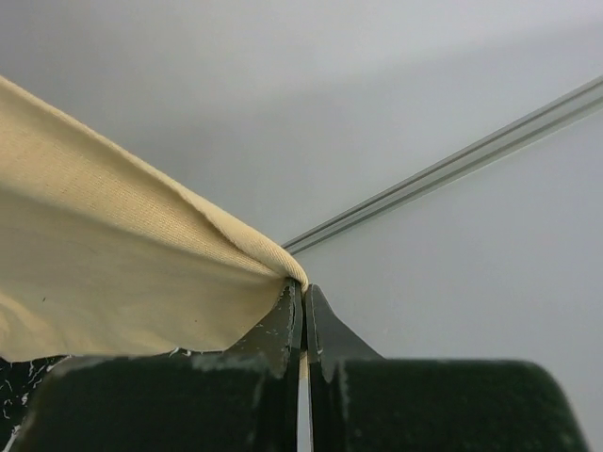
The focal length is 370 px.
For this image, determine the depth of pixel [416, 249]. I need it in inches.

23.1 inches

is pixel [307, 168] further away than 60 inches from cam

nope

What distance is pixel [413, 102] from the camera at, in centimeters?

55.8 centimeters

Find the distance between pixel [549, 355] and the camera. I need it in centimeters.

40.4 centimeters

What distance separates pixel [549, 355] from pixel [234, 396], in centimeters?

47.8 centimeters

